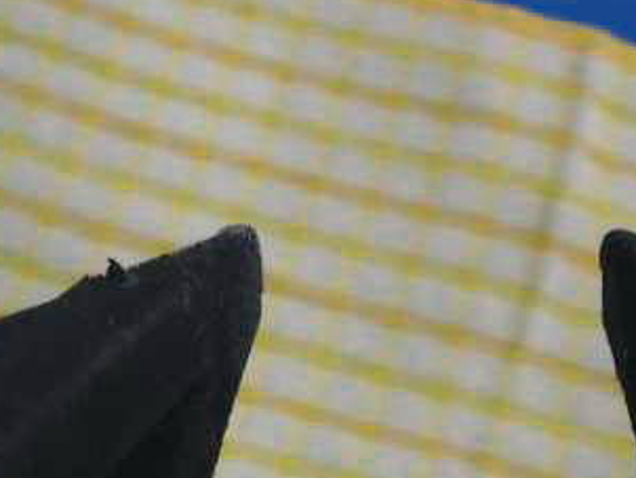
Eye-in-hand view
the spot at 72,121 z distance from camera: 31.2 cm.
line length the spot at 241,43 to the spot at 449,245: 7.2 cm.
range the spot at 224,158 to the spot at 567,348: 9.0 cm.
the spot at 20,93 camera range: 31.5 cm.
the spot at 405,382 distance from viewpoint: 29.1 cm.
the spot at 449,245 distance from lens: 30.4 cm.
the spot at 224,158 distance to camera: 31.2 cm.
spatial distance the spot at 20,93 to the spot at 405,382: 11.1 cm.
